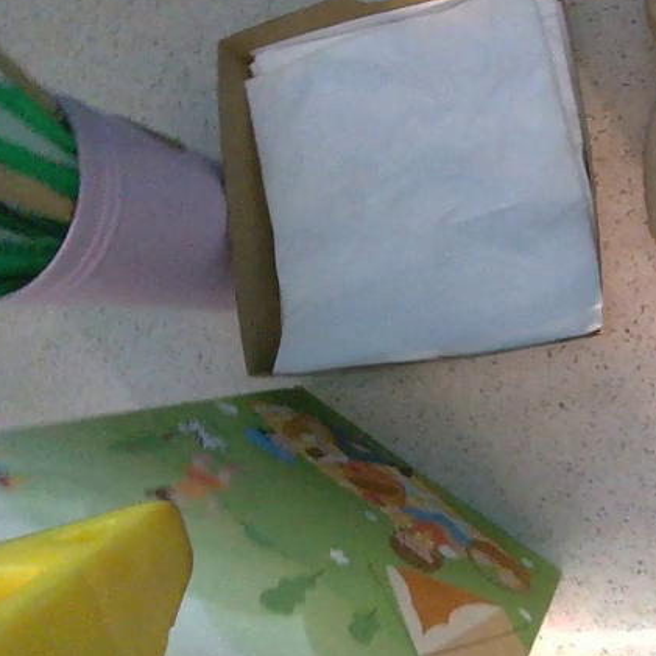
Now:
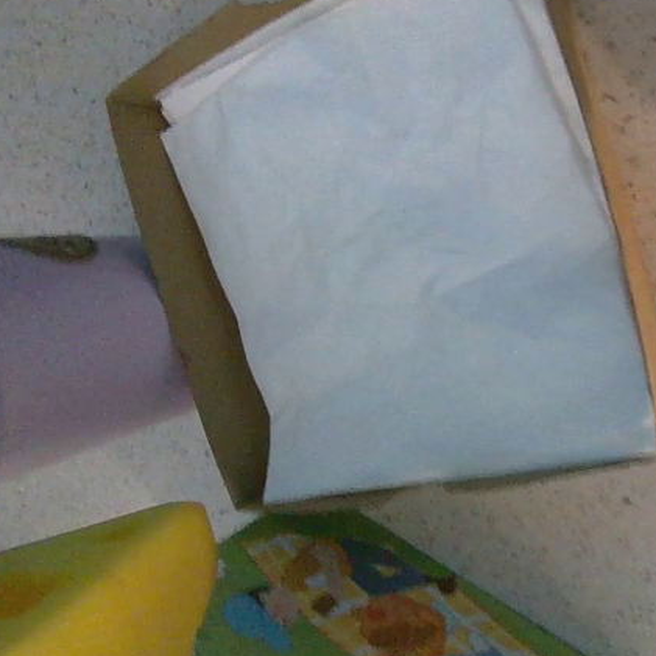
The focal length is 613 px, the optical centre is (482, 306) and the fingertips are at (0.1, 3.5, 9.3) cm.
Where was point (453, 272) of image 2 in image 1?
[467, 208]
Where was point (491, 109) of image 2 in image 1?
[516, 102]
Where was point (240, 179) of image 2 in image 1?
[308, 124]
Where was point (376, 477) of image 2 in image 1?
[372, 355]
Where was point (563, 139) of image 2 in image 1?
[563, 129]
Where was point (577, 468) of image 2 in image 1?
[537, 344]
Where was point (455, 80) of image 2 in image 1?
[494, 79]
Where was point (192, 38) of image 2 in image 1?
[301, 13]
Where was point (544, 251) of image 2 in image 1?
[538, 200]
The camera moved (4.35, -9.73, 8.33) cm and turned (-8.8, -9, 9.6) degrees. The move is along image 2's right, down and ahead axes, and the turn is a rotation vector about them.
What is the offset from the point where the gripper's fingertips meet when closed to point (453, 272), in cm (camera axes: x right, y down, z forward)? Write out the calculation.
Same point in image 1: (467, 208)
Lens distortion: small
Without the rotation = (467, 208) rotated by (8.8, 9, -9.6) degrees = (540, 103)
Parallax in y = 103 - 272 = -169 px
Pixels from centre = 103 - 306 = -203 px
Depth = (focal length * move down - pixels from centre * move ahead) / parallax = (613 * (-9.73) - (-203) * 8.33) / (-169) = (-5964.49 - (-1690.99)) / (-169) = -4273.5 / (-169) = 25.3 cm
Right of the camera = (x - centre x) * depth / focal length = (453 - 482) * 25.3 / 613 = -1.2 cm
Down from the camera = (y - centre y) * depth / focal length = (272 - 306) * 25.3 / 613 = -1.4 cm
From the fingertips = (right, down, depth) - fingertips = (-1.2, -1.4, 25.3) - (0.1, 3.5, 9.3) = (-1.3, -4.9, 16.0) cm
Between the fingers? no
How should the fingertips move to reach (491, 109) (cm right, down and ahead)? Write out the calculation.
Same point in image 1: (516, 102)
Lens distortion: small
Without the rotation = (516, 102) rotated by (8.8, 9, -9.6) degrees = (573, -25)
Parallax in y = -25 - 109 = -134 px
Pixels from centre = -25 - 306 = -331 px
Depth = (focal length * move down - pixels from centre * move ahead) / parallax = (613 * (-9.73) - (-331) * 8.33) / (-134) = (-5964.49 - (-2757.23)) / (-134) = -3207.26 / (-134) = 23.9 cm
Right of the camera = (x - centre x) * depth / focal length = (491 - 482) * 23.9 / 613 = 0.4 cm
Down from the camera = (y - centre y) * depth / focal length = (109 - 306) * 23.9 / 613 = -7.7 cm
From the fingertips = (right, down, depth) - fingertips = (0.4, -7.7, 23.9) - (0.1, 3.5, 9.3) = (0.3, -11.2, 14.6) cm
Between the fingers? no
